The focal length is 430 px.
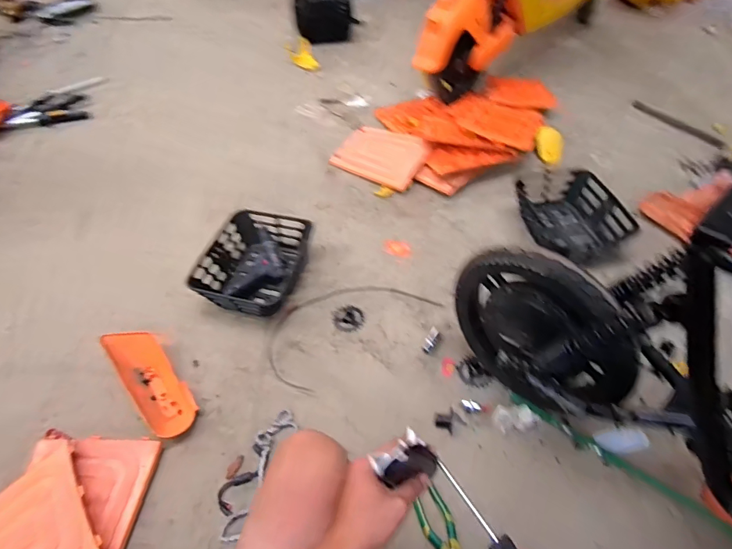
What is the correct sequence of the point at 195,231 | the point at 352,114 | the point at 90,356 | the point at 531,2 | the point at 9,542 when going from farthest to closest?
the point at 531,2 → the point at 352,114 → the point at 195,231 → the point at 90,356 → the point at 9,542

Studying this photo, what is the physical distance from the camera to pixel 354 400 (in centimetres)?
102.5

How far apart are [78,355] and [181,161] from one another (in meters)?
0.857

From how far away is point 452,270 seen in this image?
1.251 metres

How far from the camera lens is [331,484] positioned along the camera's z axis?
1.486 ft

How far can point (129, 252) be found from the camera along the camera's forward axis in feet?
4.399

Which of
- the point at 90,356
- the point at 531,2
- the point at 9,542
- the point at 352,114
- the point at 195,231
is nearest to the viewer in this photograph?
the point at 9,542

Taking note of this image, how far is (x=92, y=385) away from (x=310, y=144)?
114.4 centimetres

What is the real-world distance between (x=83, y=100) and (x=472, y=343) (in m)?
2.134

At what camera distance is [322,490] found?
0.453m

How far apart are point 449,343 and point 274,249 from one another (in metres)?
0.568

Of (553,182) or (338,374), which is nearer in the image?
(338,374)

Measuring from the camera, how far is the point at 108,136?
1.824 metres

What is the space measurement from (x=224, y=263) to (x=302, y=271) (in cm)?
22.3

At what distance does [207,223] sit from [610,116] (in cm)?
178.0

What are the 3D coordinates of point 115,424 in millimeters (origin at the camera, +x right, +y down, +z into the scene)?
(-563, 339, 970)

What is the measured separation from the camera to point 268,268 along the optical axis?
1.207 meters

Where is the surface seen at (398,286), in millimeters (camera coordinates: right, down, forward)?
(96, 35, 1237)

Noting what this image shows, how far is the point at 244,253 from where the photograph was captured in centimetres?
131.3

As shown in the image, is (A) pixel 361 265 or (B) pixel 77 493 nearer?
(B) pixel 77 493

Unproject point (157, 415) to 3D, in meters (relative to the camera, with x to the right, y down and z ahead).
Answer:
(-0.478, 0.325, 0.987)

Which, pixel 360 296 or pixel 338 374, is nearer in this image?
pixel 338 374

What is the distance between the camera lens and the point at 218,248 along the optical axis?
48.20 inches
